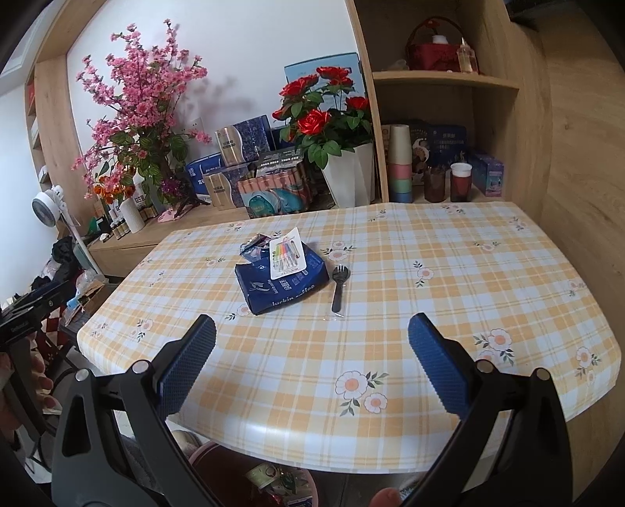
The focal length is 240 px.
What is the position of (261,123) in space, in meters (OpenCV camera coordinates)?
(-0.182, -0.453, 0.760)

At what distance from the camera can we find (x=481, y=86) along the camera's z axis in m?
0.458

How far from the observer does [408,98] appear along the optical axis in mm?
708

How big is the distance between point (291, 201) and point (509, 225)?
1.963 ft

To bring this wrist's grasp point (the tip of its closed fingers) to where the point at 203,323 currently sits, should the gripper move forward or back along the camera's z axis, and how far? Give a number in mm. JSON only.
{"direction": "back", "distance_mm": 31}

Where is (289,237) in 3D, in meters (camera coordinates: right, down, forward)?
(-0.049, -0.025, 0.493)

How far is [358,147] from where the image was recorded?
0.574 metres

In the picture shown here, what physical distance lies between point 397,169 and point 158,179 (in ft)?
3.607

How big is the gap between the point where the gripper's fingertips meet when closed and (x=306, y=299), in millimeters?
272

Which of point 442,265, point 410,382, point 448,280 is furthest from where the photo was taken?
point 442,265

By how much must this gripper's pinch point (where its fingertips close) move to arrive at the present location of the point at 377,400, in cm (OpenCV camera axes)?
(7.2, 13.6, 10.1)

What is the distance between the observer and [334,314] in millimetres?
357

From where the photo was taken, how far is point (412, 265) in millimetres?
411

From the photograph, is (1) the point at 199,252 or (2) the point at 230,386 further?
(1) the point at 199,252

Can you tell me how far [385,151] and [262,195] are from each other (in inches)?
14.92

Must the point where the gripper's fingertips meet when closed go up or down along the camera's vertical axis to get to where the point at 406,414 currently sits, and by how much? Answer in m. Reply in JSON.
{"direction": "down", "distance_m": 0.146}

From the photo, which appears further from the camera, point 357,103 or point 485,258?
point 357,103

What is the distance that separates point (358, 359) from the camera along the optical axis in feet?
0.932

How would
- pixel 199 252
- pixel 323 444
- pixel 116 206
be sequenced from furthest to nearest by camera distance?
pixel 116 206, pixel 199 252, pixel 323 444

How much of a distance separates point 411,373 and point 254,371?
206 millimetres

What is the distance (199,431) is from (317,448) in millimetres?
165

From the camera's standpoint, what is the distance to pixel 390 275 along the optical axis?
15.84 inches

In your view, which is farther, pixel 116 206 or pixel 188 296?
pixel 116 206

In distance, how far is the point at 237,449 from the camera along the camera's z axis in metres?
0.214

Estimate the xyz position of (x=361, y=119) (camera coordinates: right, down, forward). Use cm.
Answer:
(12.1, -33.0, 53.7)

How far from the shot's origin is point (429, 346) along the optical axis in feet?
0.286

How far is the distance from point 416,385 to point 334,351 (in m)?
0.120
